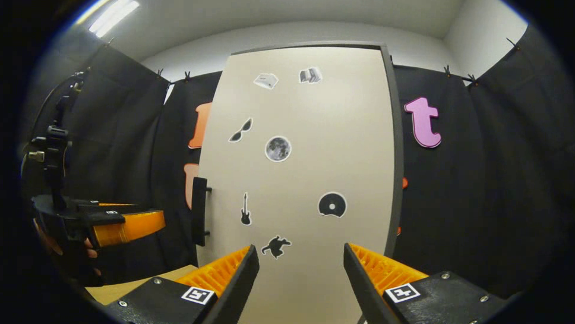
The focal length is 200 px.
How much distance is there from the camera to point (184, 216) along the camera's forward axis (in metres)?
0.94

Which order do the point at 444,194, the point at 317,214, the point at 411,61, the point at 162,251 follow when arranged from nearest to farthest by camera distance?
the point at 317,214 < the point at 444,194 < the point at 162,251 < the point at 411,61

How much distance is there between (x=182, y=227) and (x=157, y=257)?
37.2 cm

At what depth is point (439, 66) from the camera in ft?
3.78

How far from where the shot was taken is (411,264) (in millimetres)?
732

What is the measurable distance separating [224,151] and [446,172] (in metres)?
1.06

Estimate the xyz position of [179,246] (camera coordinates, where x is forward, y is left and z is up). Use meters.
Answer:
(0.914, 0.672, -0.584)

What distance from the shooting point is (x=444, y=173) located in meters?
0.75

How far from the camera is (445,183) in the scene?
2.441ft

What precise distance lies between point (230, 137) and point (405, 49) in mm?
1840

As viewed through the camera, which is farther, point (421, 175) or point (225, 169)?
point (421, 175)

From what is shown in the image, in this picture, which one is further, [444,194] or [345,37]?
[345,37]

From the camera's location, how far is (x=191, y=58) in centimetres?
148.0

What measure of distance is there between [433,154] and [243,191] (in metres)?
0.94

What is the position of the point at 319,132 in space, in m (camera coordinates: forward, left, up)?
(0.430, -0.074, 0.077)

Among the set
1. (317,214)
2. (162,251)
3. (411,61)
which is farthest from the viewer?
(411,61)

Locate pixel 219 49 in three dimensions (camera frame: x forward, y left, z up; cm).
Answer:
(145.5, 68.6, 124.2)

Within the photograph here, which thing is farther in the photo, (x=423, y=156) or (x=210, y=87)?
(x=210, y=87)

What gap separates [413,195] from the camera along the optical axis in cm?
77.7

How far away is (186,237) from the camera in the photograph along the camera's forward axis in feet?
3.01

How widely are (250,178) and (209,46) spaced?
72.53 inches

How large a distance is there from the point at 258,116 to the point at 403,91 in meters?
0.86

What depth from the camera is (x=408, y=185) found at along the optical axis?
0.78 meters
